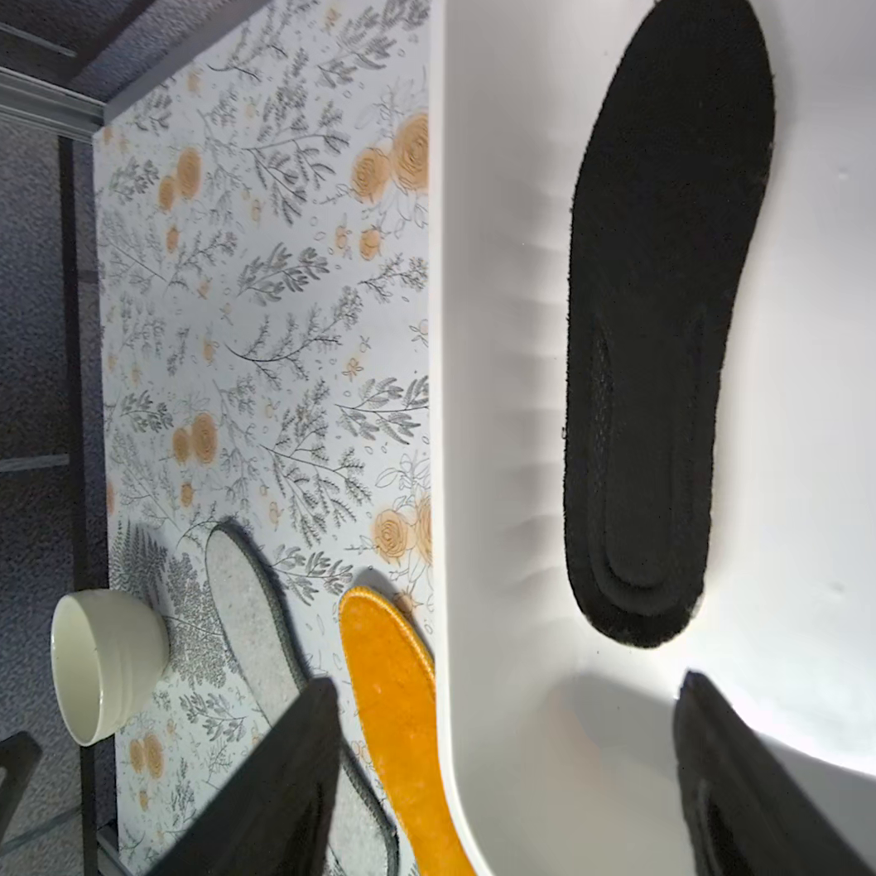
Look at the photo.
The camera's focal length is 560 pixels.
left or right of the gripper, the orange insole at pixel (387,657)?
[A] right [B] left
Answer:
[B] left
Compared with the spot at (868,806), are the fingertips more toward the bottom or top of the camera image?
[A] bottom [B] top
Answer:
[B] top
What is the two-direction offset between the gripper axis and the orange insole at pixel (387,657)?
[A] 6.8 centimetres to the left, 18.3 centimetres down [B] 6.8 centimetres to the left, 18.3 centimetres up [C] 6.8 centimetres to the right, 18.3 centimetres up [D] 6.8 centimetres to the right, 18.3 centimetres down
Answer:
[A] 6.8 centimetres to the left, 18.3 centimetres down
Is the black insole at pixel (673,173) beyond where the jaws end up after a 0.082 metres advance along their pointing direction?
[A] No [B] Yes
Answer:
[B] Yes
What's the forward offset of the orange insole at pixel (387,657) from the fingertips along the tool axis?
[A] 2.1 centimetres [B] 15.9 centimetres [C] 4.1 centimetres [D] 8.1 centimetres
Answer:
[B] 15.9 centimetres
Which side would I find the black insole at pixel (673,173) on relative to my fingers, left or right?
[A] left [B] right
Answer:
[B] right
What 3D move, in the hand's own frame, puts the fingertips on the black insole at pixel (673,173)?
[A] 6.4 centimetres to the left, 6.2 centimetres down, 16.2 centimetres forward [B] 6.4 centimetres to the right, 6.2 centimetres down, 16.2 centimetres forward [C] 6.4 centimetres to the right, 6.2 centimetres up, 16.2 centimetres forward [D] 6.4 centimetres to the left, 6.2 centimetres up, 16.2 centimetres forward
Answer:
[C] 6.4 centimetres to the right, 6.2 centimetres up, 16.2 centimetres forward
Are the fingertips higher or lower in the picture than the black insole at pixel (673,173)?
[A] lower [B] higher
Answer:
[A] lower
